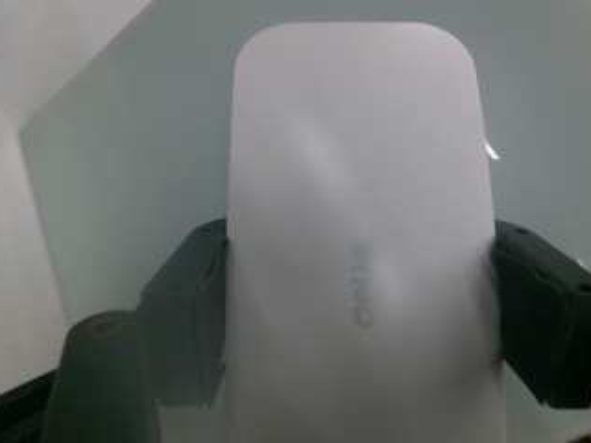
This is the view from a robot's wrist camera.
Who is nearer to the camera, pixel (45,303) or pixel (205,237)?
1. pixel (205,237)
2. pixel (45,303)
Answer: 1
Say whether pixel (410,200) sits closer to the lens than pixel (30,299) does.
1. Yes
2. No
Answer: 1
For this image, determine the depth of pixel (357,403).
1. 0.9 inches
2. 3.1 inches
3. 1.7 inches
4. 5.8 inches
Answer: 2
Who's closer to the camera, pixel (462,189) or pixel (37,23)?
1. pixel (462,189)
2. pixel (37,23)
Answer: 1
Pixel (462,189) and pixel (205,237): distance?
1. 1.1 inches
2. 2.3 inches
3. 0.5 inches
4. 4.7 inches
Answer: 2
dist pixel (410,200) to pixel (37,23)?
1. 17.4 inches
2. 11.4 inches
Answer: 2
